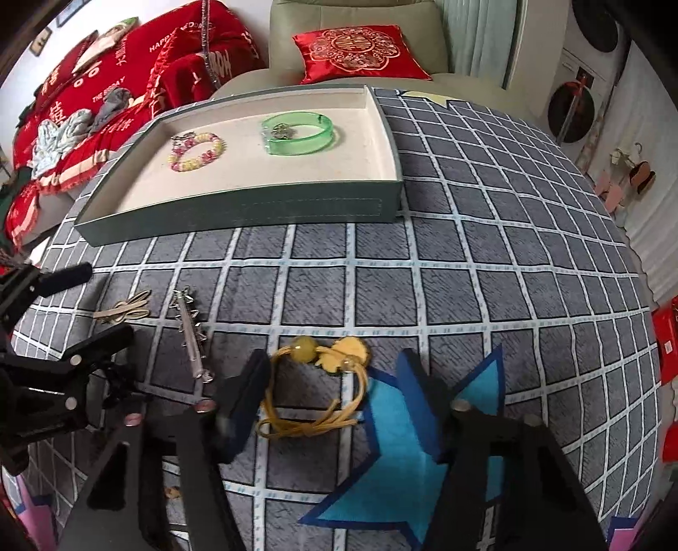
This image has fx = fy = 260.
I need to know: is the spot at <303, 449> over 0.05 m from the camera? Yep
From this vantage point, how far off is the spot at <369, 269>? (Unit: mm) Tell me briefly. Seen from the camera, the spot at <369, 269> lies at a depth of 151 mm.
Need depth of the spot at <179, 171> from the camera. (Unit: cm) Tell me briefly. Seen from the camera, the spot at <179, 171> lies at a depth of 21.2 cm.
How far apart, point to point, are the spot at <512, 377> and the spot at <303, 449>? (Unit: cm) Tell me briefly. The spot at <512, 377> and the spot at <303, 449> sit about 11.8 cm from each other.
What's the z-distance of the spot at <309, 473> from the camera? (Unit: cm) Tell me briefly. The distance from the camera to the spot at <309, 473> is 9.9 cm.
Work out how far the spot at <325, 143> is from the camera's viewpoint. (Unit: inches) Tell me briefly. The camera is separated from the spot at <325, 143> by 8.3 in.
